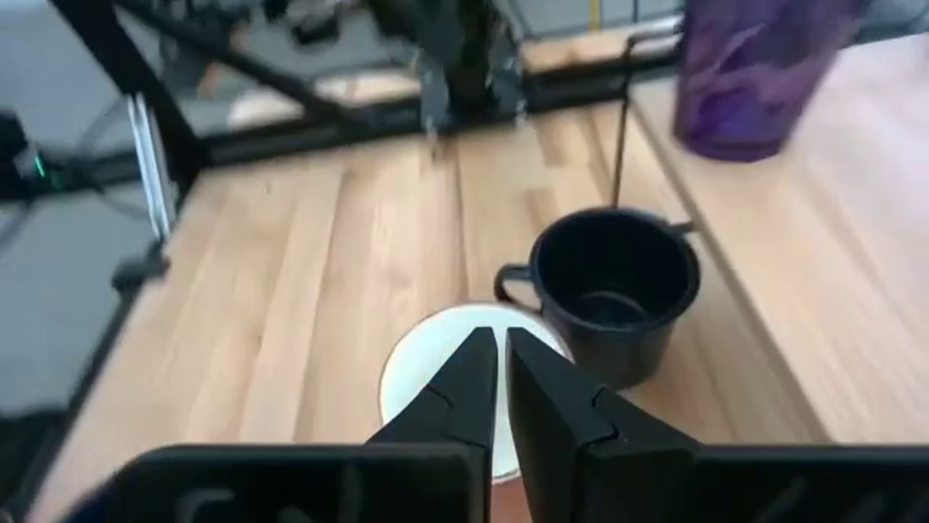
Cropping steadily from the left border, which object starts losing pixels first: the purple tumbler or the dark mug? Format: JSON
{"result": "the dark mug"}
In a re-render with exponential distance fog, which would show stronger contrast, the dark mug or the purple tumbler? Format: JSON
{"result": "the purple tumbler"}
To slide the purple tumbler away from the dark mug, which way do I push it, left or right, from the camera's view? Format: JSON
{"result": "right"}
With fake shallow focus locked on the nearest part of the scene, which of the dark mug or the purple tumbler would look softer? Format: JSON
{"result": "the dark mug"}
